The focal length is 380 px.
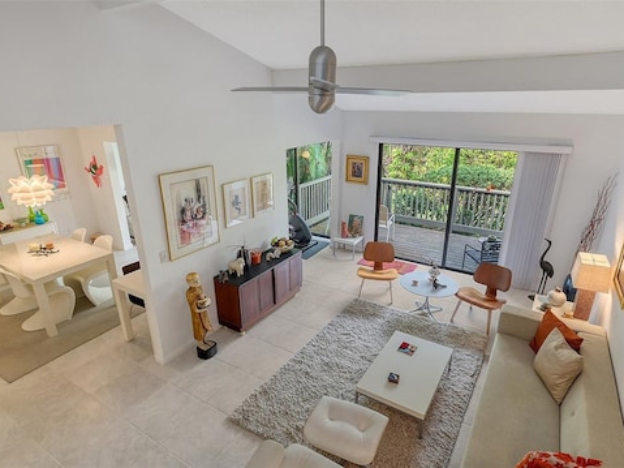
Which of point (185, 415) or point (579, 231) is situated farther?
point (579, 231)

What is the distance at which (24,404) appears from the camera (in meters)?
3.69

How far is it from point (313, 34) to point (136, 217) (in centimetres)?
244

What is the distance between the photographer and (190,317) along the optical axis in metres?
4.53

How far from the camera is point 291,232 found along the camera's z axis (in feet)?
23.6

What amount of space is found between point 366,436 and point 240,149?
3443 mm

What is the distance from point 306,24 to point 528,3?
5.70 feet

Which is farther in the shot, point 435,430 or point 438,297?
point 438,297

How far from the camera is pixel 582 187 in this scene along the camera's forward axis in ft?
16.8

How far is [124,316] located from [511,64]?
16.2 ft

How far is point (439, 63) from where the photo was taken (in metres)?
3.75

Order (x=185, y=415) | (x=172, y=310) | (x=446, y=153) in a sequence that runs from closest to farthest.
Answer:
(x=185, y=415) → (x=172, y=310) → (x=446, y=153)

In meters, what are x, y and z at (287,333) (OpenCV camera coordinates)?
(-0.31, 1.26, 4.80)

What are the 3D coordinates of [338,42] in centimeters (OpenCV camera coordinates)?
(25, -184, 362)

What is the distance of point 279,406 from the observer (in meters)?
3.61

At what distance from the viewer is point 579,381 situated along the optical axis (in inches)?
118

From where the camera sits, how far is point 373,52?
3729 mm

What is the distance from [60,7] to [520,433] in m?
4.62

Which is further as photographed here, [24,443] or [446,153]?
[446,153]

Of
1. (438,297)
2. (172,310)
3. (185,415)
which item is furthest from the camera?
(438,297)

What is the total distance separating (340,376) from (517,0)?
3.58 metres

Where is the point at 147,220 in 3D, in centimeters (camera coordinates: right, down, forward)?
(-164, -13, 379)

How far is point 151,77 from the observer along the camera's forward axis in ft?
11.7
